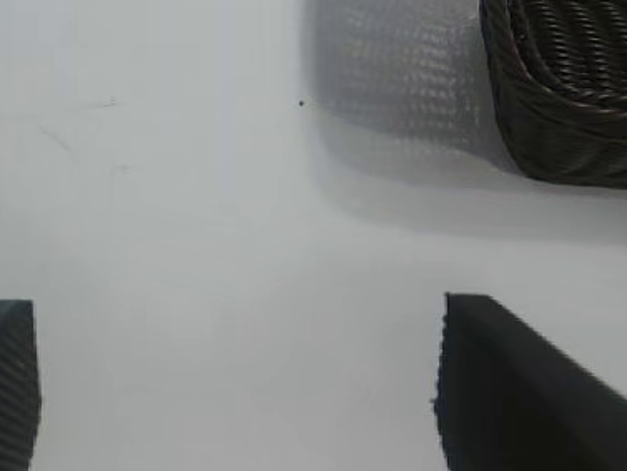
> What's the depth of the spot at column 30, row 283 in this frame? Answer in a sentence.
The spot at column 30, row 283 is at a depth of 0.383 m.
> Estimate the distance from the camera to the spot at column 589, row 333. Answer in a sentence.
The depth of the spot at column 589, row 333 is 0.399 m.
> What distance is the spot at column 301, row 97 from the camera at? Answer in a sentence.
The range from the camera to the spot at column 301, row 97 is 0.462 m.
